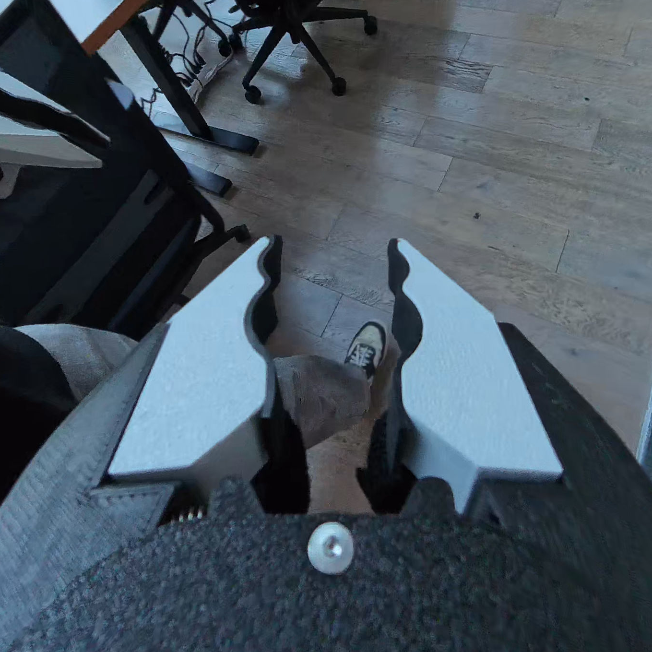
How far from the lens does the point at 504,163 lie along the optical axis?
4.364 ft

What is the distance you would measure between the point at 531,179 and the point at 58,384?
1465mm

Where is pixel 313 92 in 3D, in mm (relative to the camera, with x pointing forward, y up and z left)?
(1612, 1044, 50)

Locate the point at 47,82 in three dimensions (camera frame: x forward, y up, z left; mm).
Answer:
(509, 336, 381)

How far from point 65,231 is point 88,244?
0.07 meters

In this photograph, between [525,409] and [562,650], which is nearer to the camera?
[562,650]

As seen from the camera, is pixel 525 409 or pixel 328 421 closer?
pixel 525 409

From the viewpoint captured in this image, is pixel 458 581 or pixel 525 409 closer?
pixel 458 581

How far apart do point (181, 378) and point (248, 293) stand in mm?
30

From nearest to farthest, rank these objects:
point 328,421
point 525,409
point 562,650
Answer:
point 562,650 → point 525,409 → point 328,421

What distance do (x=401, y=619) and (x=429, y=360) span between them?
1.83 inches

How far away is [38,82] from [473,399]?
68.4 centimetres

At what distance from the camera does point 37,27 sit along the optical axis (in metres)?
0.46

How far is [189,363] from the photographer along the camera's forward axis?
0.09 meters

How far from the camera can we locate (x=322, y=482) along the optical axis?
1166 mm

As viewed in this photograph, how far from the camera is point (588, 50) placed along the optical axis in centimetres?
139.3

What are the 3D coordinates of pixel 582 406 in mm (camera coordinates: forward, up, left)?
(73, -15, -49)

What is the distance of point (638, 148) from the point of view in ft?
4.08

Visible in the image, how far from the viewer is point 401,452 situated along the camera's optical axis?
0.259ft

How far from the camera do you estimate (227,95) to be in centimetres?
170.7

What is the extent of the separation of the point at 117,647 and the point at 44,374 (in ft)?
1.20

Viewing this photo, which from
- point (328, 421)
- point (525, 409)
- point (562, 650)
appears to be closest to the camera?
point (562, 650)

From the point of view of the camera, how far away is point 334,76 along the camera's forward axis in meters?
1.51
